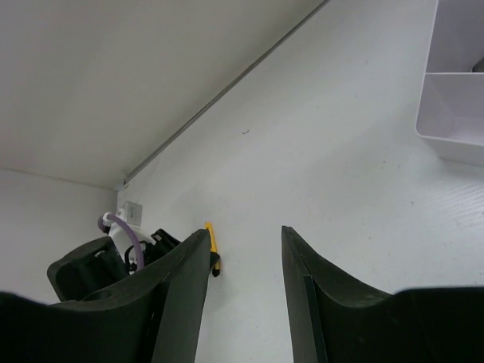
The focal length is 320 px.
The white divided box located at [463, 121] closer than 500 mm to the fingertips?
Yes

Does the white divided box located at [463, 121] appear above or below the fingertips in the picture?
Above

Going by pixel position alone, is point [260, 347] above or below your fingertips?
Below

